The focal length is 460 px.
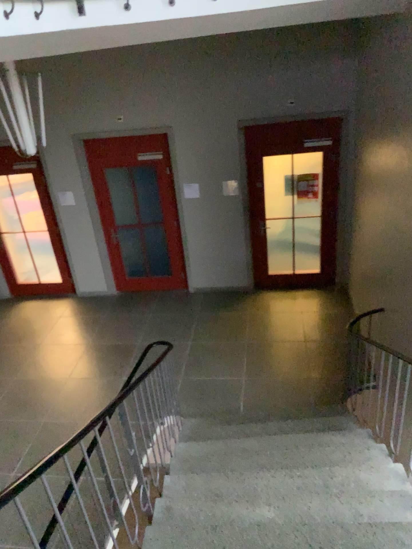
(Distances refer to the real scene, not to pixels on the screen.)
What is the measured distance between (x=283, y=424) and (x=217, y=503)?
155 centimetres

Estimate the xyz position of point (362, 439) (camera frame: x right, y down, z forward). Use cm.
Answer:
(128, 139, 374)

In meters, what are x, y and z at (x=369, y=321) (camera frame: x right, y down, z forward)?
(1.72, 0.56, 4.81)

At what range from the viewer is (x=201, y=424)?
168 inches

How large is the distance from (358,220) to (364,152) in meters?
0.70

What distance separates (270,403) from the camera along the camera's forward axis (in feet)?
15.4

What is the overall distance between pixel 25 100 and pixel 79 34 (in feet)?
3.82

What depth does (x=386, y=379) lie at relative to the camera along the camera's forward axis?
4418mm

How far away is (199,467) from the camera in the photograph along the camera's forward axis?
3287 millimetres

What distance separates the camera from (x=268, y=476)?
3.12 meters

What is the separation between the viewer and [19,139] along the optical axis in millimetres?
3982

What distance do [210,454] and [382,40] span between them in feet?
12.0

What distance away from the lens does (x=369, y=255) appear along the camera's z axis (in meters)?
4.73

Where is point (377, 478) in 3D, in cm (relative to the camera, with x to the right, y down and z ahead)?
(114, 139, 304)

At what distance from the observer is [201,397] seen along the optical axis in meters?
4.90

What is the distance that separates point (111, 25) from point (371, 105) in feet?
8.12

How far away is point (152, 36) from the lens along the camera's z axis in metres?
3.06
